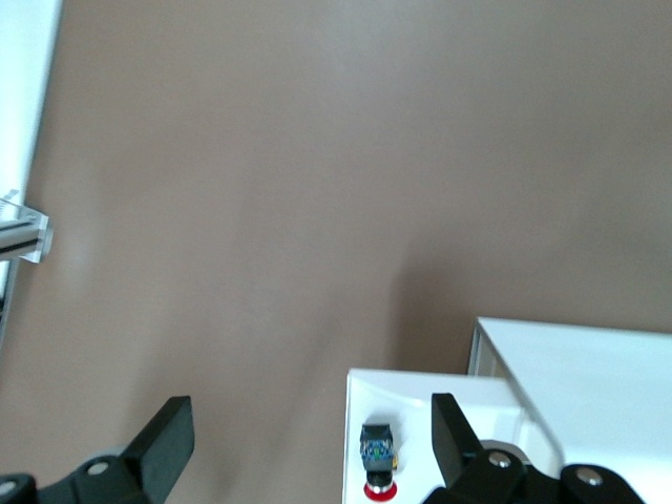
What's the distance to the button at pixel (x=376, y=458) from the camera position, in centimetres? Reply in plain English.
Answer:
Relative to the camera, the button at pixel (x=376, y=458) sits at a depth of 44.8 centimetres.
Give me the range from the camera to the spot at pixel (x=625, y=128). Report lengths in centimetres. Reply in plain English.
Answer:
The depth of the spot at pixel (x=625, y=128) is 50.9 centimetres.
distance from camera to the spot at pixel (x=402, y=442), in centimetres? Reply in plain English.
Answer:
The spot at pixel (x=402, y=442) has a depth from the camera of 47.6 centimetres.
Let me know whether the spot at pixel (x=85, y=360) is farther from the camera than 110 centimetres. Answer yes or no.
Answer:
No.
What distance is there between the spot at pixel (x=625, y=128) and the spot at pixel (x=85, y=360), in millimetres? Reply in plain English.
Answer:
Measured in 3D, the distance from the spot at pixel (x=625, y=128) to the spot at pixel (x=85, y=360) is 852 millimetres.
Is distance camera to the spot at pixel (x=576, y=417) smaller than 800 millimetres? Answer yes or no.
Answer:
Yes.
